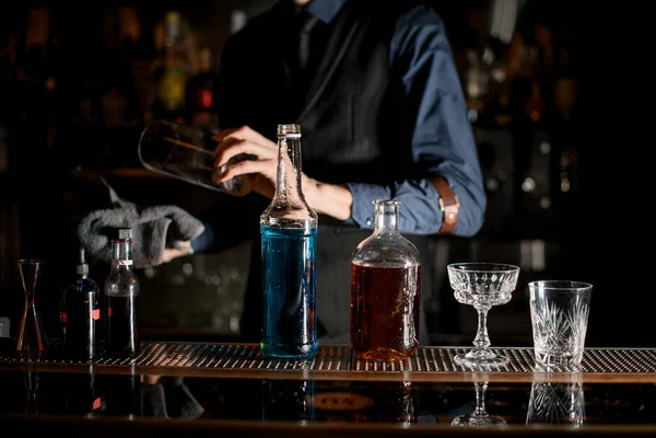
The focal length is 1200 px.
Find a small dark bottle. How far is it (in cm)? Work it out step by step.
Location: (121, 299)
Edges: (121, 228), (123, 356)
Apparent size = √((123 − 121)² + (356 − 228)²) = 128 px
Real size ≈ 16.9 cm
Depth = focal length × real size ÷ apparent size = 1200 × 16.9 ÷ 128 = 158.4 cm
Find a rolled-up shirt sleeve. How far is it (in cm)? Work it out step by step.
Location: (430, 136)
Edges: (430, 9), (430, 232)
Apparent size = 232 − 9 = 223 px
Real size ≈ 36.9 cm
Depth = focal length × real size ÷ apparent size = 1200 × 36.9 ÷ 223 = 198.6 cm
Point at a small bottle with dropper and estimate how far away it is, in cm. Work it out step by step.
Location: (80, 313)
Edges: (80, 359), (81, 248)
Apparent size = √((81 − 80)² + (359 − 248)²) = 111 px
Real size ≈ 14.6 cm
Depth = focal length × real size ÷ apparent size = 1200 × 14.6 ÷ 111 = 157.8 cm
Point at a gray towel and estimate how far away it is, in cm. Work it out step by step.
Location: (142, 227)
Edges: (78, 227), (202, 231)
Apparent size = √((202 − 78)² + (231 − 227)²) = 124 px
Real size ≈ 17.8 cm
Depth = focal length × real size ÷ apparent size = 1200 × 17.8 ÷ 124 = 172.3 cm
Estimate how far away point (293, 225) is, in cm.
153.5
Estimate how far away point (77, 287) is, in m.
1.585
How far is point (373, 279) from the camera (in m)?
1.533
